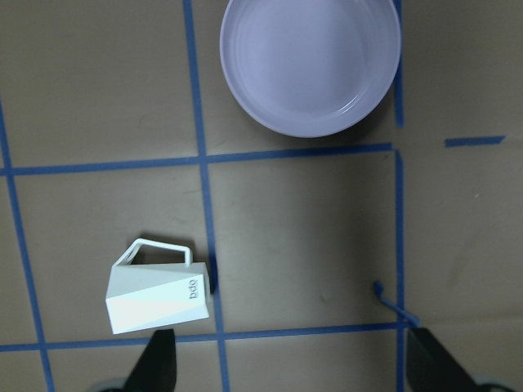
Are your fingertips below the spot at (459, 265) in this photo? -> yes
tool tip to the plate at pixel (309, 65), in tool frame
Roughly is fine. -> right 2 inches, then up 7 inches, then forward 12 inches
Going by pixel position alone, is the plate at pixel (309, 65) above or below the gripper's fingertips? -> above
